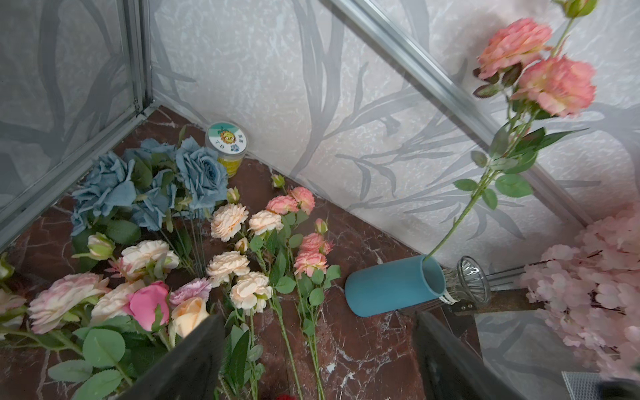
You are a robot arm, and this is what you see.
How far apart are the jar @ [227, 142] and the vase @ [391, 291] in real space, point to point?
[A] 43.3 cm [B] 15.6 cm [C] 26.0 cm [D] 9.4 cm
[A]
Tell me the distance from the viewpoint to the surface at [179, 218].
[A] 22.2 cm [B] 43.3 cm
[B]
Give the depth of the surface at [290, 246] relative to the camera.
[A] 79.3 cm [B] 49.4 cm
[B]
Tell me if the surface at [328, 313] is nearer to the camera than 40 cm.
[A] No [B] Yes
[A]
What is the depth value of the vase @ [391, 291]?
[A] 44.1 cm [B] 207.9 cm [C] 451.6 cm [D] 95.7 cm
[A]
Tell me how much more distant the jar @ [227, 142] is than the surface at [199, 360].
[A] 19.0 cm [B] 27.0 cm [C] 54.4 cm [D] 38.4 cm
[D]
Give an estimate of the distance between the surface at [179, 218] and the surface at [328, 313].
[A] 36.6 cm [B] 51.7 cm
[A]
Which is the far one, the surface at [436, 163] or the surface at [408, 15]?
[A] the surface at [408, 15] [B] the surface at [436, 163]
[B]
